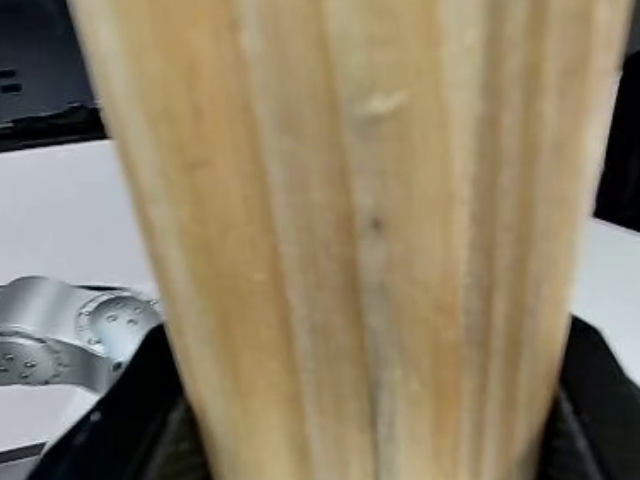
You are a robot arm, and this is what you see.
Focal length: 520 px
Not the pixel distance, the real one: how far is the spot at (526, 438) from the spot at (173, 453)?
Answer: Straight line: 4.3 cm.
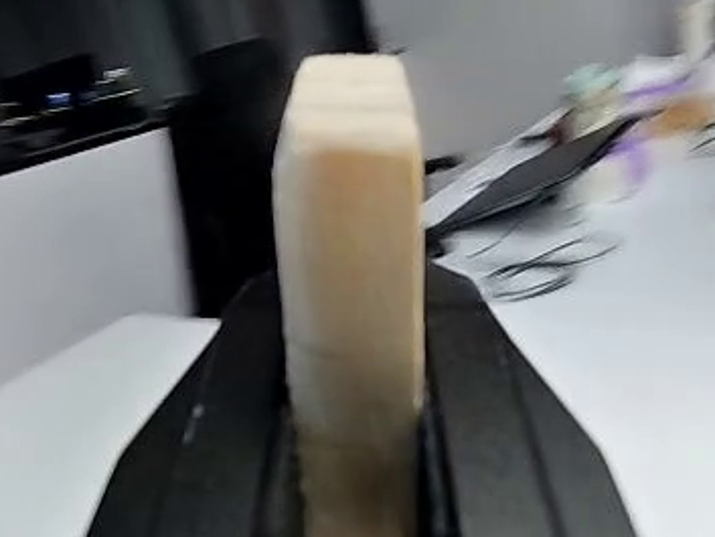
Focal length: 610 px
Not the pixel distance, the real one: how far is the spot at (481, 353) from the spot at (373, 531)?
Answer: Straight line: 2.4 cm.
